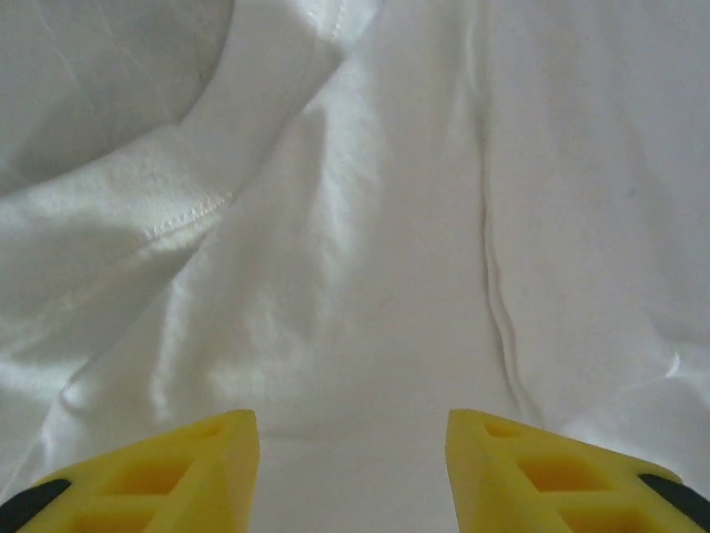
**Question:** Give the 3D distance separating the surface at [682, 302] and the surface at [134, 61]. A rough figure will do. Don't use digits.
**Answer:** twenty-seven centimetres

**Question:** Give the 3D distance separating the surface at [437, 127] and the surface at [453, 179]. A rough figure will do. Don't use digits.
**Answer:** two centimetres

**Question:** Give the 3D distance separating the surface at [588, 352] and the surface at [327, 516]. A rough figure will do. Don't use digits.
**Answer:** thirteen centimetres

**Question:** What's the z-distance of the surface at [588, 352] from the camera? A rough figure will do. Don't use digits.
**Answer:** twenty centimetres

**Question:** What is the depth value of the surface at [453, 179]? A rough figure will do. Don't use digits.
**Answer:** fifteen centimetres

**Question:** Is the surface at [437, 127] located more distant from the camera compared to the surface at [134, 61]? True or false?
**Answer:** true

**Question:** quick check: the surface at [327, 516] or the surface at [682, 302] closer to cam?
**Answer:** the surface at [327, 516]

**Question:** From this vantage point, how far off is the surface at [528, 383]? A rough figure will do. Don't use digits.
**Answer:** eighteen centimetres

